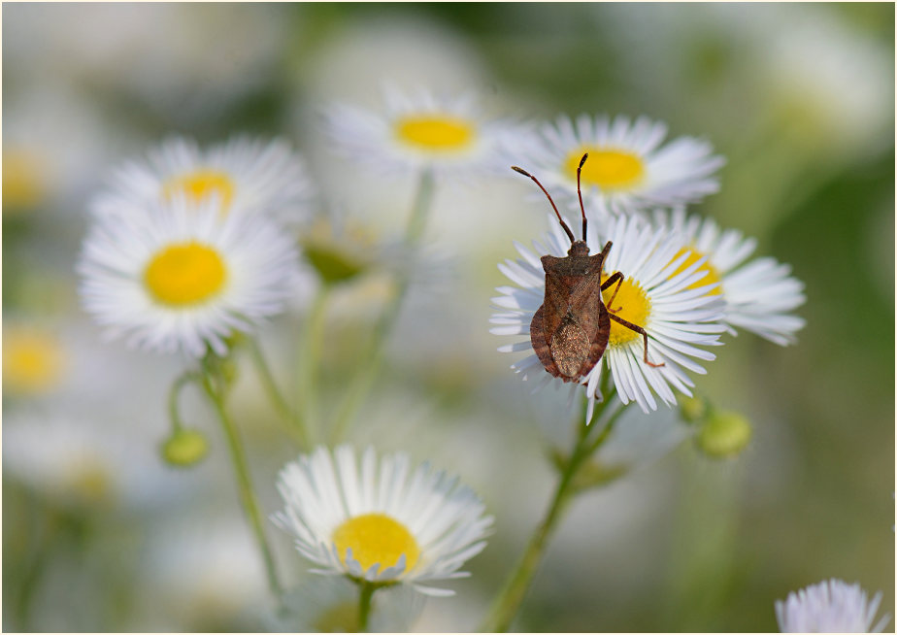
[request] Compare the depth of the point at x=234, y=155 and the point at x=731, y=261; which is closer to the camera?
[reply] The point at x=731, y=261
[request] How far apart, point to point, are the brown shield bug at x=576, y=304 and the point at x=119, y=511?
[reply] 9 centimetres
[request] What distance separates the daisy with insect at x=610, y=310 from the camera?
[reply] 14 centimetres
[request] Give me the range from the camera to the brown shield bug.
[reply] 13 centimetres
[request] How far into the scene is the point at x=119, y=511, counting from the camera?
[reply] 20 centimetres
